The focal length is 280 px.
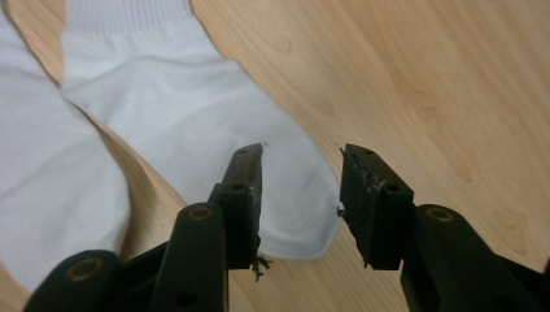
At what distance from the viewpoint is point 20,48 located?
162 millimetres

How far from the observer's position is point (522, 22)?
0.710ft

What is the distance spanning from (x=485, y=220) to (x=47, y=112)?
29.7 cm

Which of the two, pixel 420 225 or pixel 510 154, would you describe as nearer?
pixel 420 225

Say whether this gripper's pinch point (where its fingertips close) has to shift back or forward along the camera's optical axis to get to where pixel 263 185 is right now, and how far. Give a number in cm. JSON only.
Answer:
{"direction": "forward", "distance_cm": 6.8}

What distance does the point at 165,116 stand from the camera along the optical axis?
174 mm

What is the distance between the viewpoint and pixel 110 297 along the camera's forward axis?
52mm

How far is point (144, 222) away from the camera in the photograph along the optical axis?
169 mm

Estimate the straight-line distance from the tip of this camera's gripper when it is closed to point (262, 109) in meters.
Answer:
0.08

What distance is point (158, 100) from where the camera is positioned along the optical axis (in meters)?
0.17

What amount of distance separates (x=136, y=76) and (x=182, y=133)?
4.4 centimetres

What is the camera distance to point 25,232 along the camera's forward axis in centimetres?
15.8

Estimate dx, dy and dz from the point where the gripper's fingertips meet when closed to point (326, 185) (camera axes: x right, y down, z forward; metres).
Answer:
(0.025, 0.013, 0.074)

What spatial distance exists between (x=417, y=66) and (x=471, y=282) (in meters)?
0.19

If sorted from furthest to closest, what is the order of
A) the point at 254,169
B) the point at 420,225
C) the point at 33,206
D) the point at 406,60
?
1. the point at 406,60
2. the point at 33,206
3. the point at 254,169
4. the point at 420,225

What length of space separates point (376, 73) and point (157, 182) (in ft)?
0.53

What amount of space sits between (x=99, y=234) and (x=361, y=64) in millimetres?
199

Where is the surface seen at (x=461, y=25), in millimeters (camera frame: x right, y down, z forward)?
(139, -97, 208)

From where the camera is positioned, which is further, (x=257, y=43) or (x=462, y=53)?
(x=462, y=53)

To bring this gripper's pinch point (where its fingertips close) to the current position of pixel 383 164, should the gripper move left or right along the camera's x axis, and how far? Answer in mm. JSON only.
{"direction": "right", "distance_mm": 25}

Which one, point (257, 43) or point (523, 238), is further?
point (523, 238)

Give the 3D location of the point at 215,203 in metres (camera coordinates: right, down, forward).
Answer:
(-0.016, 0.013, 0.075)

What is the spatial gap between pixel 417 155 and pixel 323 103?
0.249ft

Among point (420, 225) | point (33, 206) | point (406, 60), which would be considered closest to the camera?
point (420, 225)

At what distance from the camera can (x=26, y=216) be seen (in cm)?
15.8

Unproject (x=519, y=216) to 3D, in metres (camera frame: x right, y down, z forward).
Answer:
(0.181, 0.045, 0.207)

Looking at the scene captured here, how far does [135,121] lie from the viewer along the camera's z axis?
171mm
